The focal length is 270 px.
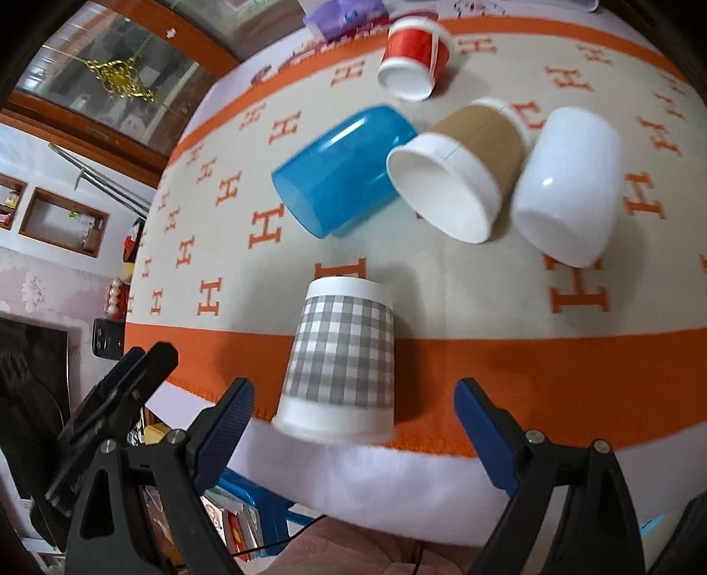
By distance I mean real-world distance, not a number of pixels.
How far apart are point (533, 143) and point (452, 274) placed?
11.2 cm

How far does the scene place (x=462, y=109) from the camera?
0.125 meters

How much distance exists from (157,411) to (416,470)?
38.3 centimetres

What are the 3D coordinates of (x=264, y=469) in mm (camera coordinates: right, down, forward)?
(-84, 153, 208)

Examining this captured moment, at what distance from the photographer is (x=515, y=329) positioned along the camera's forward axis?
14.3 centimetres

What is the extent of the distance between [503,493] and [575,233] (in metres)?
0.161

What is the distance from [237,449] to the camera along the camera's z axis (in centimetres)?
22.5

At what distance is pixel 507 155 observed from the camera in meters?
0.117

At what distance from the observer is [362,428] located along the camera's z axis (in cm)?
11.7

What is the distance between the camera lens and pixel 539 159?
107 millimetres

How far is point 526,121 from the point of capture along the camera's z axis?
6.02 inches

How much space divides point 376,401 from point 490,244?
12.1cm

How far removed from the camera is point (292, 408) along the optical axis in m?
0.124

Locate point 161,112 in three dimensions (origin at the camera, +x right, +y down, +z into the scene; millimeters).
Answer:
(-858, -853, 738)

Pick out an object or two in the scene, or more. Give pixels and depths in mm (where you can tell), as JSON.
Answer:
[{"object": "red cup", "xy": [413, 58]}, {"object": "white cup", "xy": [570, 186], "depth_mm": 94}, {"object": "blue stool", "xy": [261, 500], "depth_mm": 537}, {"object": "grey-checked paper cup", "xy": [343, 361], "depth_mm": 128}, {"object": "brown-sleeved paper cup", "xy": [460, 177], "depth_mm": 110}, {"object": "blue cup", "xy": [343, 170], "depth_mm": 161}]

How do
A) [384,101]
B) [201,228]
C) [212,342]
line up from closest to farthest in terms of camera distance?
[384,101]
[212,342]
[201,228]

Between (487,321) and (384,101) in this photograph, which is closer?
(487,321)
